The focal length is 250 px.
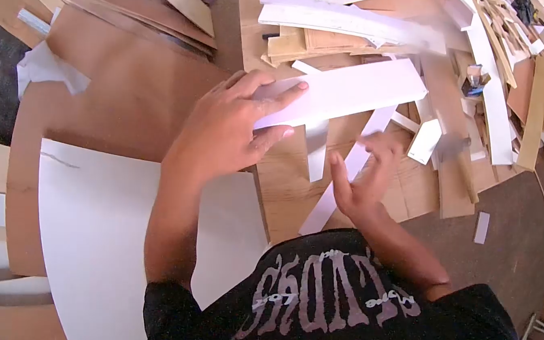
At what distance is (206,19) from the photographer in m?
1.511

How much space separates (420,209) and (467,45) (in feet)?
2.187

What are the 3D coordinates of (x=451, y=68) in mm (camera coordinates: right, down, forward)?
(638, -353, 666)

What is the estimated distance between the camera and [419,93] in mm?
305

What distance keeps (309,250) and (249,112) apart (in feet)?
1.136

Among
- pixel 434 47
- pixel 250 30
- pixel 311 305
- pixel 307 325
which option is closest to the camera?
pixel 307 325

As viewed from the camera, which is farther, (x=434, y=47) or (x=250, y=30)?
(x=250, y=30)

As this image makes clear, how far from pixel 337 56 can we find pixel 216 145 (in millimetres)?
728

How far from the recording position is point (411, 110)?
29.17 inches

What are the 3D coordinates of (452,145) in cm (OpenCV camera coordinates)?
(56.4, -6.5, 63.0)

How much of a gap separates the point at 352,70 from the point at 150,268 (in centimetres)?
41.7

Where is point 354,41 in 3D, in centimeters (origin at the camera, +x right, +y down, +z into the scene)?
(28.5, -45.9, 76.6)

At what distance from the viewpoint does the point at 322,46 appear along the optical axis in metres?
0.774

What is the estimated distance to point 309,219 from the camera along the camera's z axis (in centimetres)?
69.5

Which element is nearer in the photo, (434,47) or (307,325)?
(307,325)

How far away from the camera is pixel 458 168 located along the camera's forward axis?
62.4 cm

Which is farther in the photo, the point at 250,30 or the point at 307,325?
the point at 250,30

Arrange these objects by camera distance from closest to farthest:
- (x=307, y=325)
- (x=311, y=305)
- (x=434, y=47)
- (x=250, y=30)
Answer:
1. (x=307, y=325)
2. (x=311, y=305)
3. (x=434, y=47)
4. (x=250, y=30)

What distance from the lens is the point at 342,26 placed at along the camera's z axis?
2.262 feet

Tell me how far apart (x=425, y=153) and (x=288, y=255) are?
516 millimetres

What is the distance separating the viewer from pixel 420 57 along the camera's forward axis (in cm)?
71.8

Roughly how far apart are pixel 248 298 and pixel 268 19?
82.5 centimetres

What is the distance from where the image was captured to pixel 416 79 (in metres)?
0.299
